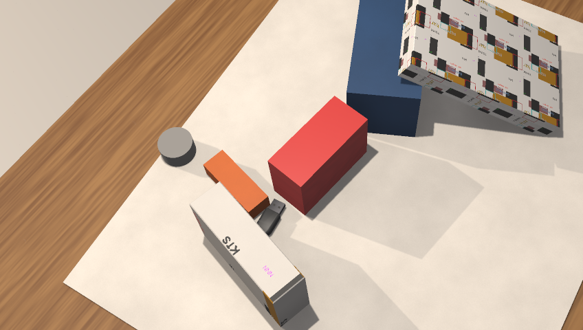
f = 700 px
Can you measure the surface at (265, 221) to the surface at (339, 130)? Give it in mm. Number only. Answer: 107
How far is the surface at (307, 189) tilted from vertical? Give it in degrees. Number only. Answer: 0
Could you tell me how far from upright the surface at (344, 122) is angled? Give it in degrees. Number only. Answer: 90
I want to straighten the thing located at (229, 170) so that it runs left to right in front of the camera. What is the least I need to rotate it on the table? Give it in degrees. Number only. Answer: 49
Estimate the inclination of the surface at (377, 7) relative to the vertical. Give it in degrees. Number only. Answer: 90
